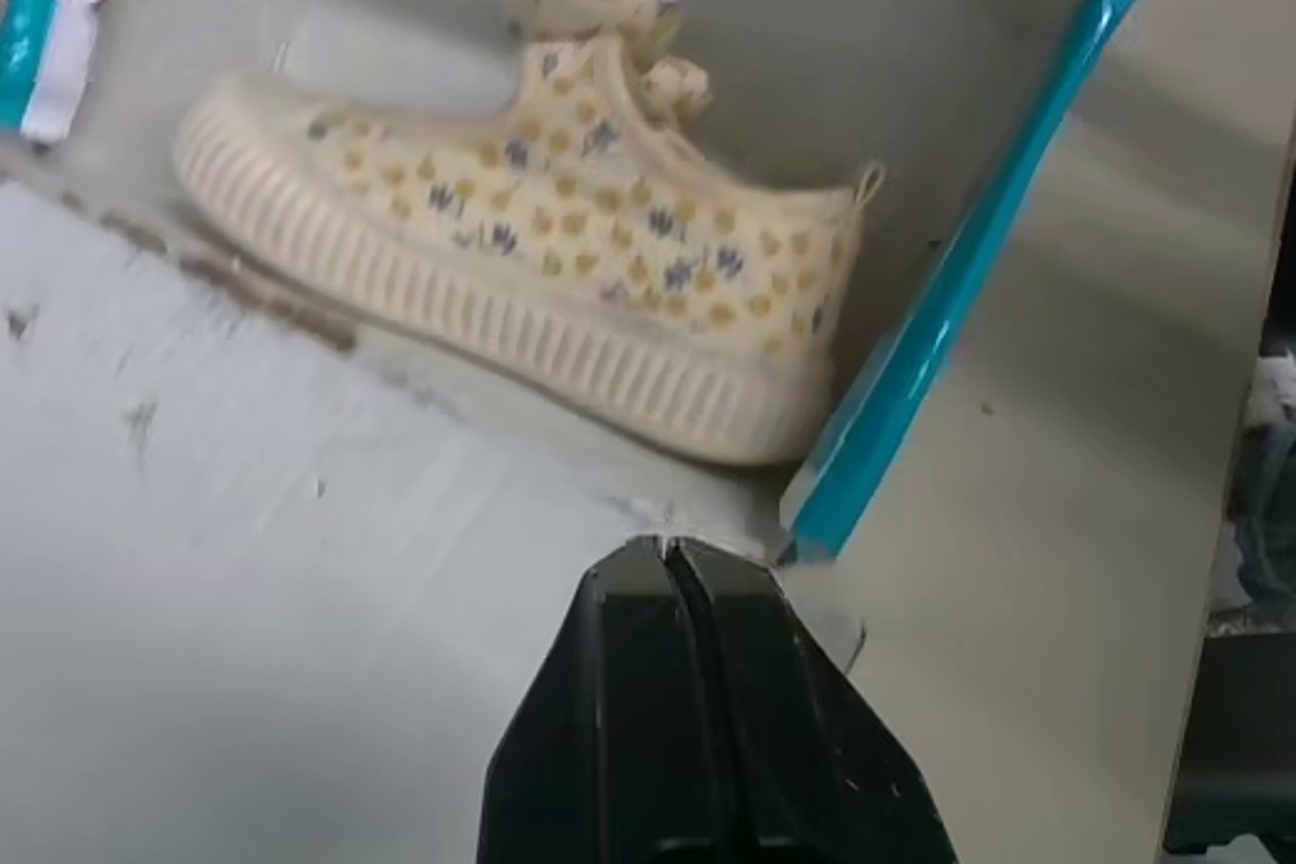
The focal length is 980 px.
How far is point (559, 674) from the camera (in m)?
0.07
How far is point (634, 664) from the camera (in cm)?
7.0
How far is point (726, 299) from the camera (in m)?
0.23
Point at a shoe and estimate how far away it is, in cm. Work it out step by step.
Location: (554, 239)
Edges: (469, 351), (611, 34)
Apparent size = sqrt((611 - 469)**2 + (351 - 34)**2) = 347 px
Physical size ~ 8.0 cm
Distance from the camera = focal length * physical size / apparent size = 980 * 8.0 / 347 = 22.6 cm
